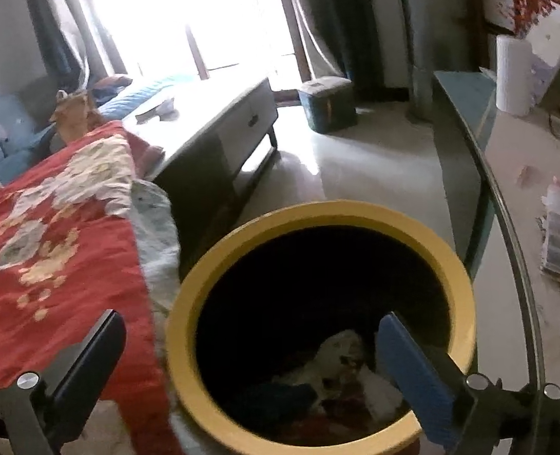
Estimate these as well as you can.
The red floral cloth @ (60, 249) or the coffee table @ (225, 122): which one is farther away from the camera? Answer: the coffee table
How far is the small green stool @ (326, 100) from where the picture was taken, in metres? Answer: 1.55 metres
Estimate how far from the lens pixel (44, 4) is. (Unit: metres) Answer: 1.58 metres
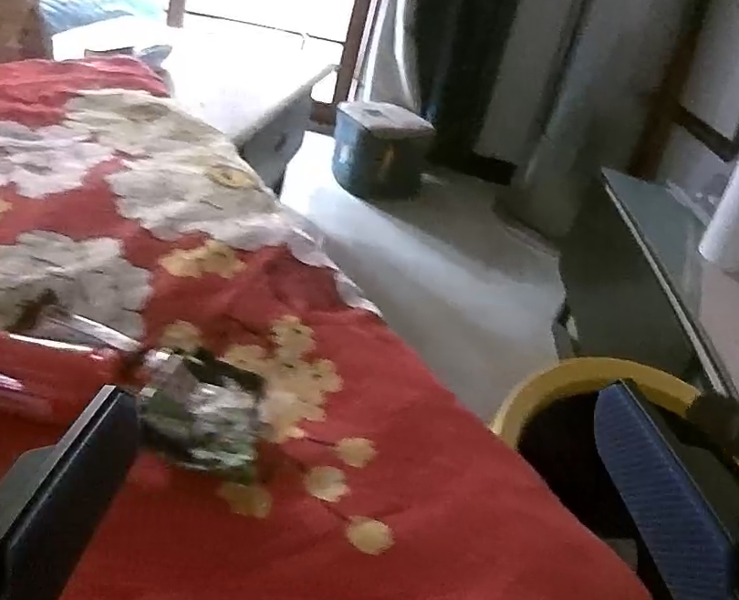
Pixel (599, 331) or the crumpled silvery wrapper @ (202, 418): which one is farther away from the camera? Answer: pixel (599, 331)
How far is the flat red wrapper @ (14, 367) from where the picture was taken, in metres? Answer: 0.19 metres
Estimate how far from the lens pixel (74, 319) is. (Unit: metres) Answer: 0.24 metres
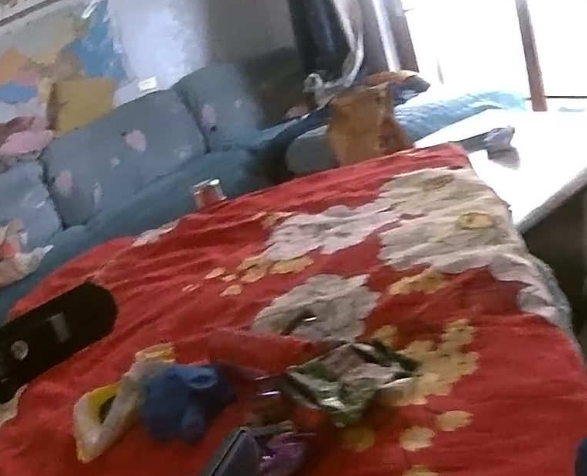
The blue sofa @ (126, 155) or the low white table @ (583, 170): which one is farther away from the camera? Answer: the blue sofa
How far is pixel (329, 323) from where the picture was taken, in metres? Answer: 0.36 metres
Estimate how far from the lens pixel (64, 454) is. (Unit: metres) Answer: 0.32 metres
